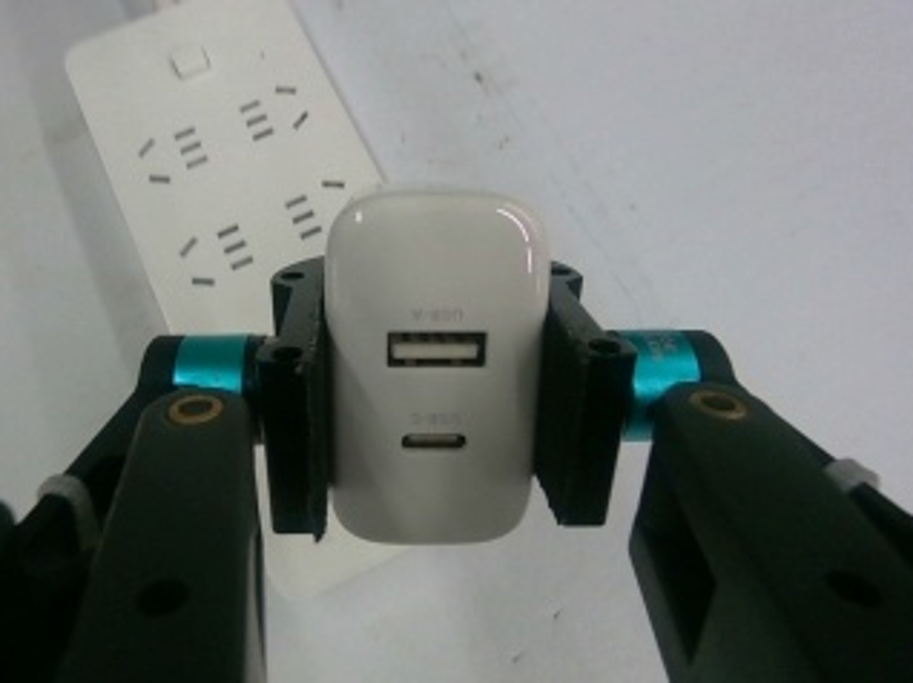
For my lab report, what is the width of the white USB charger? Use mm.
30 mm
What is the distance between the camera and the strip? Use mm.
219 mm
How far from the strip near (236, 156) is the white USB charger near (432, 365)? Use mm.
157 mm
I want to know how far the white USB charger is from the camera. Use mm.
89 mm
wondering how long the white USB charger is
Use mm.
54 mm
